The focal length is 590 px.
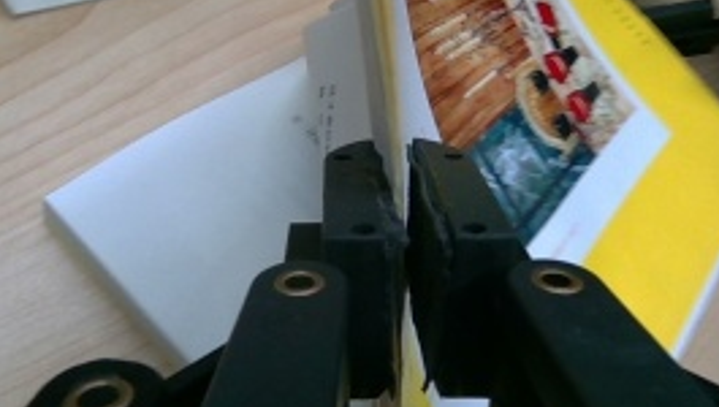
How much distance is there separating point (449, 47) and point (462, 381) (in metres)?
0.129

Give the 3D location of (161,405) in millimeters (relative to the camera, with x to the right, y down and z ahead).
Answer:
(-21, 21, 60)

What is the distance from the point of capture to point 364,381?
0.087 m

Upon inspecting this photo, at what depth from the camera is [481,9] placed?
20.3cm

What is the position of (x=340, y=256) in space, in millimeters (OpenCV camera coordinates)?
(-3, 8, 84)

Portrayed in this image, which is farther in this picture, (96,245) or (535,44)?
(535,44)

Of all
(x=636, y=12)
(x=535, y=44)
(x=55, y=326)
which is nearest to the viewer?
(x=55, y=326)

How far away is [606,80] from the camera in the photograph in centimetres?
22.3

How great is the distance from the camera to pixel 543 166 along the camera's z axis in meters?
0.195

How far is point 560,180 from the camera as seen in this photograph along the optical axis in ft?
0.642

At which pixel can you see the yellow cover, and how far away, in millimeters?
[592, 112], 214 millimeters

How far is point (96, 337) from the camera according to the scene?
0.138 meters

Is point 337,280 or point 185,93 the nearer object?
point 337,280

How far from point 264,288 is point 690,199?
0.644ft

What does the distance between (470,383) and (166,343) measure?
8.4 cm

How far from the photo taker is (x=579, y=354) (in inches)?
2.47

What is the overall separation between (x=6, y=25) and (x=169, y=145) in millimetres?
63

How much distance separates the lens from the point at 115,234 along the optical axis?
152 mm

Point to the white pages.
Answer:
(199, 207)
